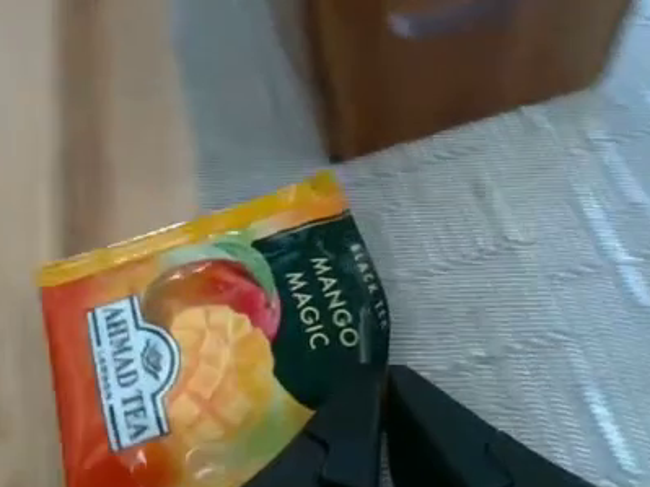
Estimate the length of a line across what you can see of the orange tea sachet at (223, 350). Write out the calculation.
Real size ~ 7.1 cm
Endpoints: (57, 406), (383, 297)
Size in the image = sqrt((383 - 57)**2 + (406 - 297)**2) = 344 px
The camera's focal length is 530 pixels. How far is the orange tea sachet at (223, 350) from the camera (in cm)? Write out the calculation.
Distance from the camera = focal length * real size / size in the image = 530 * 7.1 / 344 = 10.9 cm
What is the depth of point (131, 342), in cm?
11.3
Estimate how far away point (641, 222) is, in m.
0.126
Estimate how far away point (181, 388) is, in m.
0.107
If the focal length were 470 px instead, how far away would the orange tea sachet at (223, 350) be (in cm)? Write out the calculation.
Distance from the camera = focal length * real size / size in the image = 470 * 7.1 / 344 = 9.7 cm
